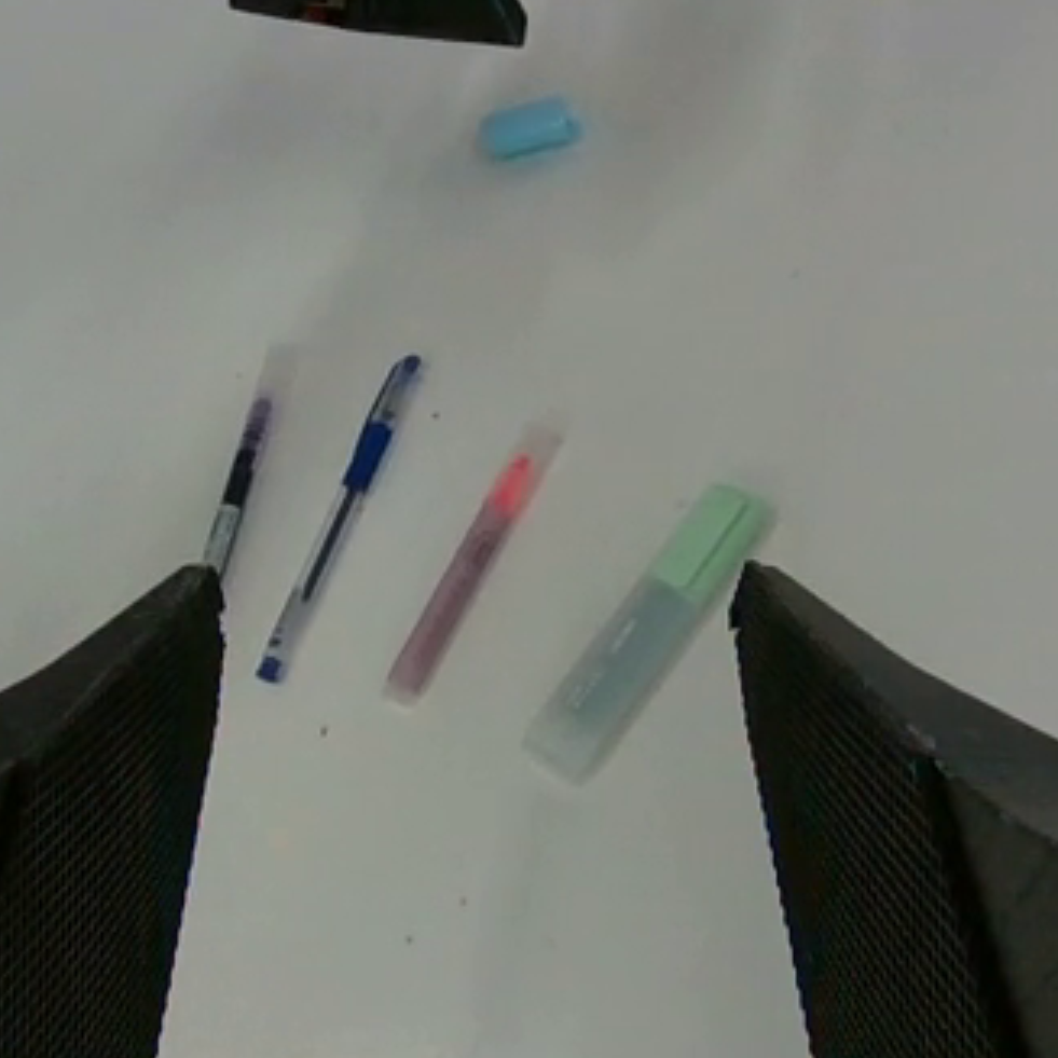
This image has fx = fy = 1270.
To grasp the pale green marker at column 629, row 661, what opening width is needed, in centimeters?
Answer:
2.7 centimeters
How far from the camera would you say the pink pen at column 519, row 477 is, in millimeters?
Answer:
487 millimeters
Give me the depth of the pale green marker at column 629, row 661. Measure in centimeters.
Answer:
43.3 centimeters
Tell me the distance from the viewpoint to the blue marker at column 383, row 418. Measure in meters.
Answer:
0.520 meters
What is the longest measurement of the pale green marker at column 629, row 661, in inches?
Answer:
4.8 inches
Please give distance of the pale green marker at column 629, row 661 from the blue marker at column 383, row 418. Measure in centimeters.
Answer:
15.1 centimeters
